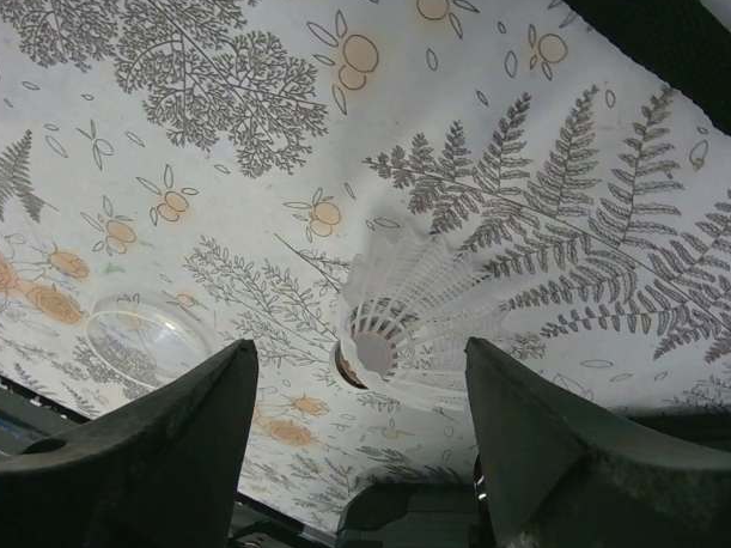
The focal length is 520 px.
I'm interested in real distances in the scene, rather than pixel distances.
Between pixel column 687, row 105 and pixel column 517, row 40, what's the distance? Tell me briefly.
They're about 0.050 meters apart.

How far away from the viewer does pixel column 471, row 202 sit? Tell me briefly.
I'd say 0.175 meters.

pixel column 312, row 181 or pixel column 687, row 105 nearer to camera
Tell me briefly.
I'd say pixel column 687, row 105.

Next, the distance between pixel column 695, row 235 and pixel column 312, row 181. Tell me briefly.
Somewhere around 0.128 meters.

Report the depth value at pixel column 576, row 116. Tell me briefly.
The camera is 0.148 meters from pixel column 576, row 116.

